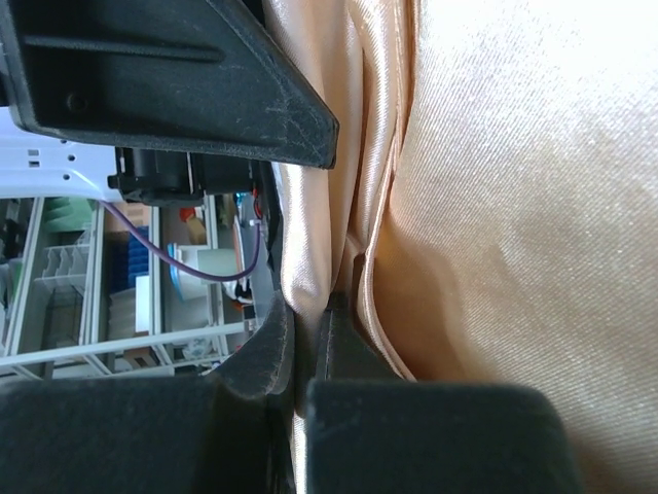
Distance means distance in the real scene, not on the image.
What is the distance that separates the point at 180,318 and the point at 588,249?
7.610ft

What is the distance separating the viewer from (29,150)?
0.353 m

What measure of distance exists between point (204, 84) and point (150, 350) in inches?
92.95

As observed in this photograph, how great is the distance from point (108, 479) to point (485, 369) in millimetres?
78

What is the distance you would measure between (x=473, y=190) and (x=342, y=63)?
0.056 metres

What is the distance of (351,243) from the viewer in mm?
129

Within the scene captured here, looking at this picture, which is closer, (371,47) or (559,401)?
(559,401)

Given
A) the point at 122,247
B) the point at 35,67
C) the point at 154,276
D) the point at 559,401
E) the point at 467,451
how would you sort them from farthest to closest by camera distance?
1. the point at 122,247
2. the point at 154,276
3. the point at 35,67
4. the point at 559,401
5. the point at 467,451

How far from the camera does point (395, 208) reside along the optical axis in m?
0.113

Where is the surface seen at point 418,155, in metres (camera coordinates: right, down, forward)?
(0.022, -0.023, 0.101)

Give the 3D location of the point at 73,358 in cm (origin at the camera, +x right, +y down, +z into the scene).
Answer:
(-138.7, 58.7, 214.4)

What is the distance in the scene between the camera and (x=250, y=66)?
0.098 meters

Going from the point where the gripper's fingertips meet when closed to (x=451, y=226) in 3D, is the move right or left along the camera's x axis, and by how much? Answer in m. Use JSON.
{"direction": "right", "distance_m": 0.034}

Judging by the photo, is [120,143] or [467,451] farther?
[120,143]

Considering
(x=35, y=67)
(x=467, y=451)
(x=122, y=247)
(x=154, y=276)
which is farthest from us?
(x=122, y=247)

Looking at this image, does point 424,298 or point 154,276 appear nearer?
point 424,298

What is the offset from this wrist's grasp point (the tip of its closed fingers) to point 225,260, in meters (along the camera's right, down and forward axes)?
(-0.222, 0.005, 0.720)

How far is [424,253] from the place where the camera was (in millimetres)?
105

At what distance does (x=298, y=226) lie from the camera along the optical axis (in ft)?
0.376

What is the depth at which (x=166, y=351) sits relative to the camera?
2.172 m

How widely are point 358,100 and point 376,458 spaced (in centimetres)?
10.2

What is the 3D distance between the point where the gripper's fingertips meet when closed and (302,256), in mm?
37

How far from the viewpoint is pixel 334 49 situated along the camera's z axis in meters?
0.111

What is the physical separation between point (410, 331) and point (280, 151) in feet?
0.198

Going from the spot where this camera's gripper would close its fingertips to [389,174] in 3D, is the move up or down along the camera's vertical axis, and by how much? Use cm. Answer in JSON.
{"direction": "up", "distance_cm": 4.0}

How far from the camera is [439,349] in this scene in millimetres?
103

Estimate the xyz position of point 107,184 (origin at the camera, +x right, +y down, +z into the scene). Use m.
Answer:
(-0.211, -0.060, 0.376)
